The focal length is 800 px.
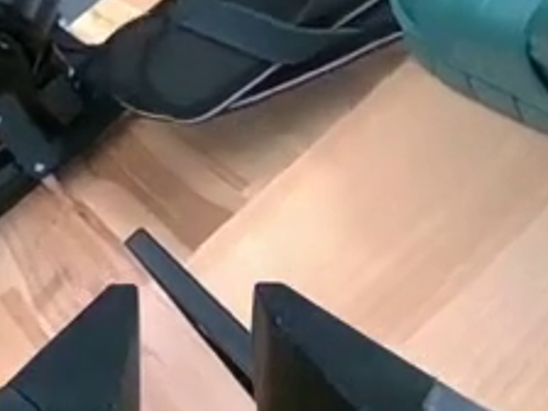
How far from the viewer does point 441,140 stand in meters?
0.376

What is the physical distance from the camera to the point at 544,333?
0.305 metres

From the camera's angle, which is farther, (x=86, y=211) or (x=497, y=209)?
(x=86, y=211)

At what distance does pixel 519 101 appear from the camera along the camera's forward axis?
1.137 ft

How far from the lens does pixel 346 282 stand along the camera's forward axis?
34.6 cm

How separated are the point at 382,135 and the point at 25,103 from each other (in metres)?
0.402

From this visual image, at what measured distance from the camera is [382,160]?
1.249ft

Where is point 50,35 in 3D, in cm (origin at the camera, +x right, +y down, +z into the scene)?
(-18.5, -14.1, 63.3)

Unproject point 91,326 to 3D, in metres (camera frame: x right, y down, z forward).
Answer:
(-0.020, 0.014, 0.087)

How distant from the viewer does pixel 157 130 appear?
0.688 meters

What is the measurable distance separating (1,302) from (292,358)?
585mm

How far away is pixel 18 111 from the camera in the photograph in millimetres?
709

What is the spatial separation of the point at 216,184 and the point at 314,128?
0.086 m

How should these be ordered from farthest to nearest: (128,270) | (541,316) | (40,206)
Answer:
(40,206), (128,270), (541,316)

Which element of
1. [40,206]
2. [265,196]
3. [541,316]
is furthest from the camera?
[40,206]

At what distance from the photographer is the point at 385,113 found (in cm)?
39.8

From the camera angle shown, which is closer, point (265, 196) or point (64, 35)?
point (265, 196)

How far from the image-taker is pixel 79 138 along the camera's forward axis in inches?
27.33

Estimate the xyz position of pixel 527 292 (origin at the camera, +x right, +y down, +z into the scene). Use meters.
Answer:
(0.091, 0.032, 0.317)

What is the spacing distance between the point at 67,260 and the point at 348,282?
344mm

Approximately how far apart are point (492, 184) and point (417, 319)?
0.227 ft

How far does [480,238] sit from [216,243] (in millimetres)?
118

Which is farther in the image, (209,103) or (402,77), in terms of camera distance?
(209,103)
